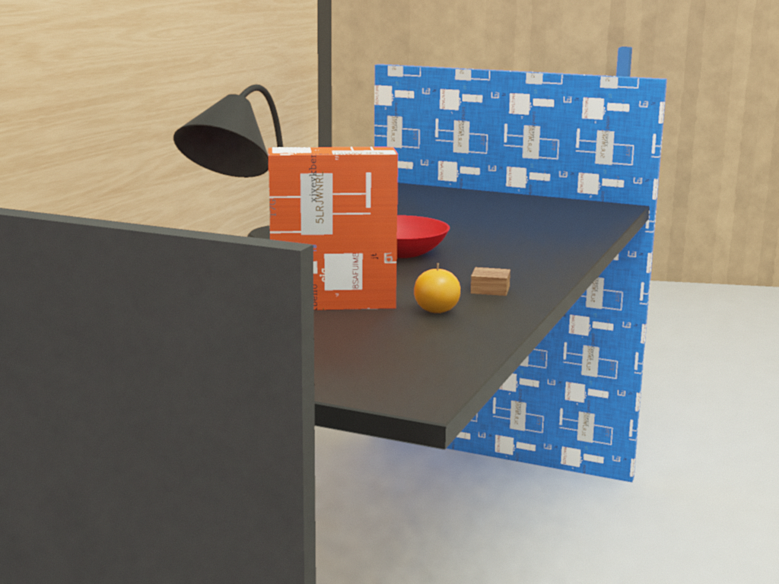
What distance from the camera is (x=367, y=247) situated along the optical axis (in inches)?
60.71

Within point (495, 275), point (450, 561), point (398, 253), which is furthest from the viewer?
point (450, 561)

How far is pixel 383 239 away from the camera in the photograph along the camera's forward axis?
154.1 cm

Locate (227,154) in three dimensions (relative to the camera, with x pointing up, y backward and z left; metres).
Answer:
(0.212, -1.727, 0.249)

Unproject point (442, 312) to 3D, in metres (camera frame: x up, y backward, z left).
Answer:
(-0.028, -1.547, -0.073)

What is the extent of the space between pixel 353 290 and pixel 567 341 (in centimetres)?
94.0

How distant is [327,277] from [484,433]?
42.31 inches

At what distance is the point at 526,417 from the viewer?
247.2cm

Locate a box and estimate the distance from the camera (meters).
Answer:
(340, 220), 1.527 meters

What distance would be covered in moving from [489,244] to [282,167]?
0.54 meters

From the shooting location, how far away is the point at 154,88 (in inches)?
75.15

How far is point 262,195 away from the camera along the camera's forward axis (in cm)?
230.5

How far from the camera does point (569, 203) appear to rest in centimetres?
225.7

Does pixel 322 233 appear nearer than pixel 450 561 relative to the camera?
Yes

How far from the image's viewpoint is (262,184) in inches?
90.63

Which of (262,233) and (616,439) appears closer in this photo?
(262,233)

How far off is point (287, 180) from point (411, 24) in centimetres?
242.5

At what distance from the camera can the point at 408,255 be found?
1815 mm
